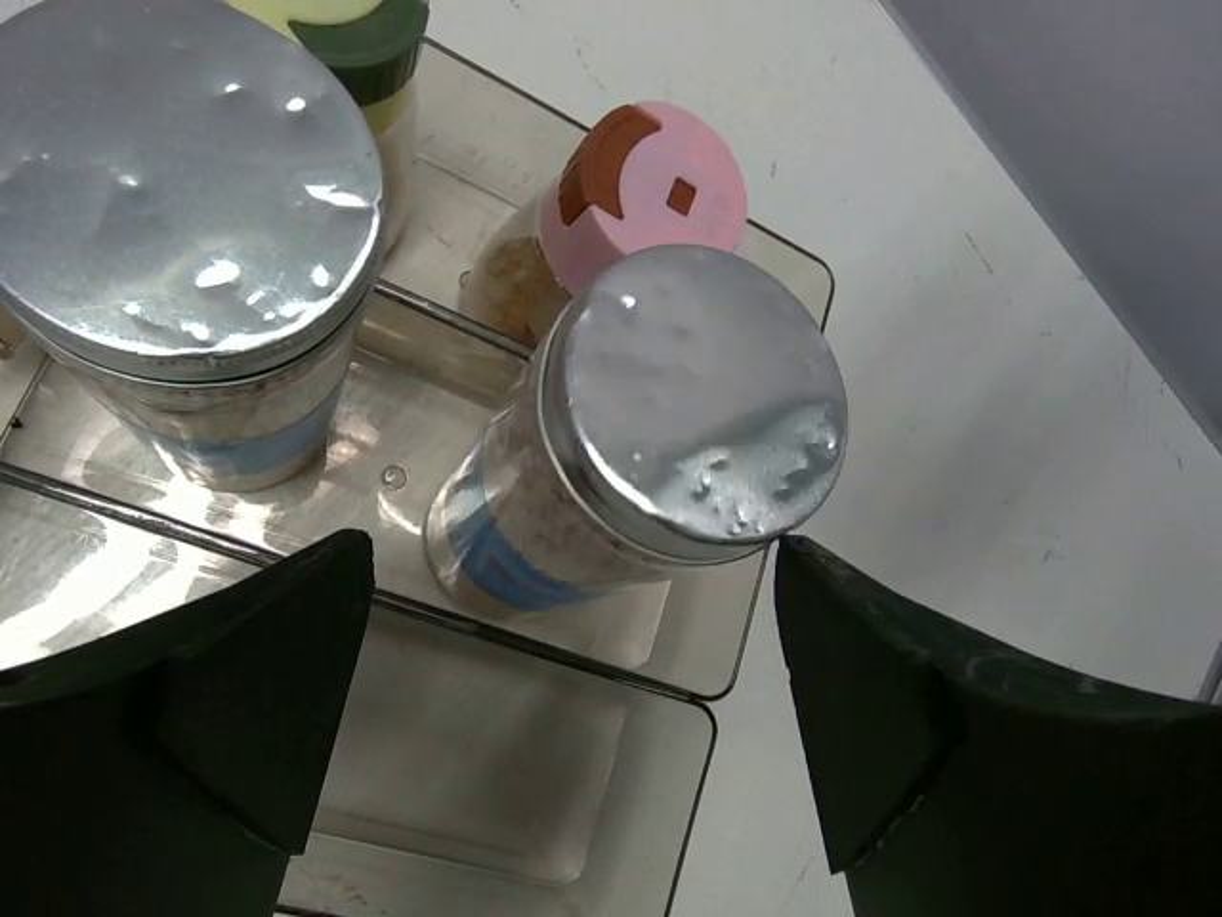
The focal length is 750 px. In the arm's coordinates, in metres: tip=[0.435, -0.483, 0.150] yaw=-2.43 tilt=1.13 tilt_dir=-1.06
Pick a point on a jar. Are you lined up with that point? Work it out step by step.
Jar: at (669, 434)
Going straight down, the gripper lands at: (569, 549)
Offset right in the picture: about 0.008 m
Offset up in the picture: about 0.017 m
Picture right, in the arm's axes = (cos(yaw), sin(yaw)) = (cos(-2.43), sin(-2.43)) = (-0.757, -0.653)
Picture up, in the arm's axes = (-sin(yaw), cos(yaw)) = (0.653, -0.757)
Move = offset right * picture right + offset up * picture up = 0.008 * (-0.757, -0.653) + 0.017 * (0.653, -0.757) = (0.005, -0.018) m
Target = tip + move = (0.435, -0.483) + (0.005, -0.018) = (0.440, -0.501) m
Length of the move = sqrt(0.005^2 + (-0.018)^2) = 0.019 m
Lined up (within 0.02 m)? 0.019 < 0.02, so yes
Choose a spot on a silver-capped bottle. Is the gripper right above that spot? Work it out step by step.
Silver-capped bottle: at (193, 172)
Going straight down, the gripper lands at: (569, 549)
Offset right in the picture: about -0.069 m
Offset up in the picture: about 0.048 m
Picture right, in the arm's axes = (cos(yaw), sin(yaw)) = (cos(-2.43), sin(-2.43)) = (-0.757, -0.653)
Picture up, in the arm's axes = (-sin(yaw), cos(yaw)) = (0.653, -0.757)
Move = offset right * picture right + offset up * picture up = -0.069 * (-0.757, -0.653) + 0.048 * (0.653, -0.757) = (0.084, 0.009) m
Target = tip + move = (0.435, -0.483) + (0.084, 0.009) = (0.519, -0.474) m
Length of the move = sqrt(0.084^2 + 0.009^2) = 0.084 m
Lined up (within 0.02 m)? 0.084 >= 0.02, so no
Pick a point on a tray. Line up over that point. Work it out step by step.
Tray: at (430, 377)
Going straight down, the gripper lands at: (569, 549)
Offset right in the picture: about -0.009 m
Offset up in the picture: about 0.071 m
Picture right, in the arm's axes = (cos(yaw), sin(yaw)) = (cos(-2.43), sin(-2.43)) = (-0.757, -0.653)
Picture up, in the arm's axes = (-sin(yaw), cos(yaw)) = (0.653, -0.757)
Move = offset right * picture right + offset up * picture up = -0.009 * (-0.757, -0.653) + 0.071 * (0.653, -0.757) = (0.053, -0.048) m
Target = tip + move = (0.435, -0.483) + (0.053, -0.048) = (0.488, -0.531) m
Length of the move = sqrt(0.053^2 + (-0.048)^2) = 0.072 m
Lined up to begin with (within 0.02 m)? 0.072 >= 0.02, so no
